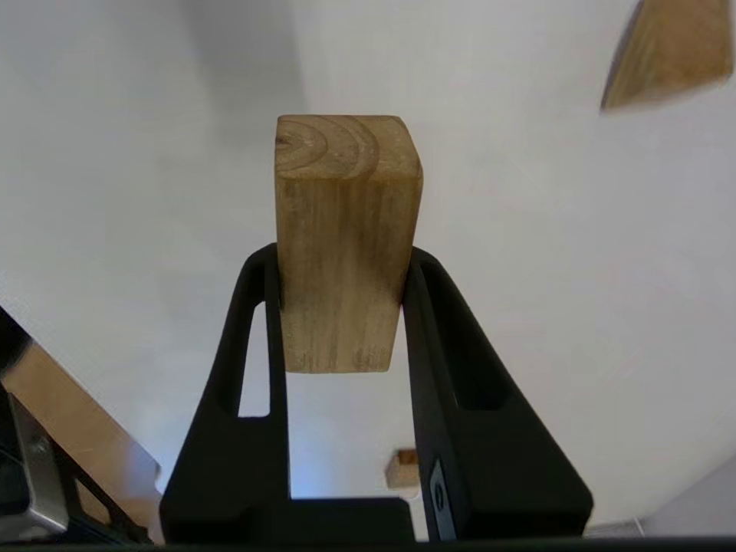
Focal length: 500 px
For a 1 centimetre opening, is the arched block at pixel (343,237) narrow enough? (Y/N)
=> N
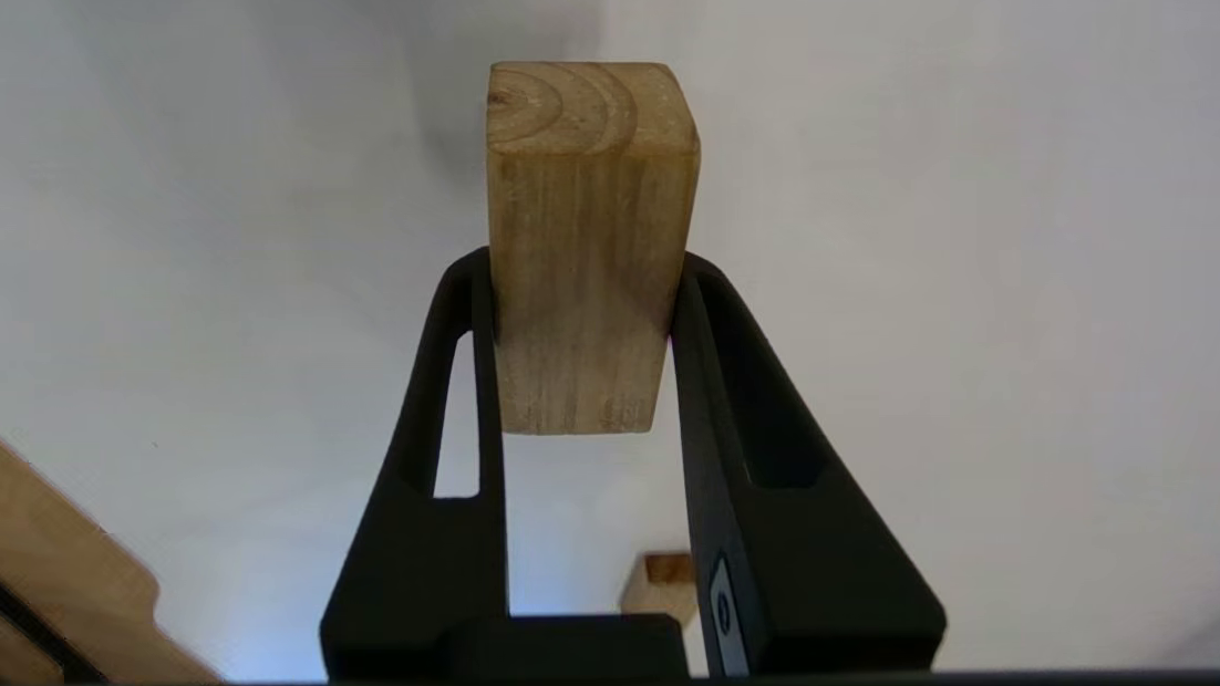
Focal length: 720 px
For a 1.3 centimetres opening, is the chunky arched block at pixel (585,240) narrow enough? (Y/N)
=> N
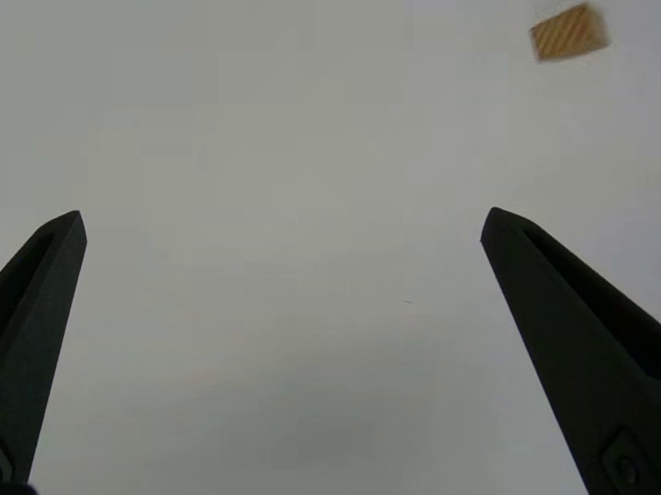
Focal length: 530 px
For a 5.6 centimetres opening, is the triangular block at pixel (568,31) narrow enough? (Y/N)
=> Y
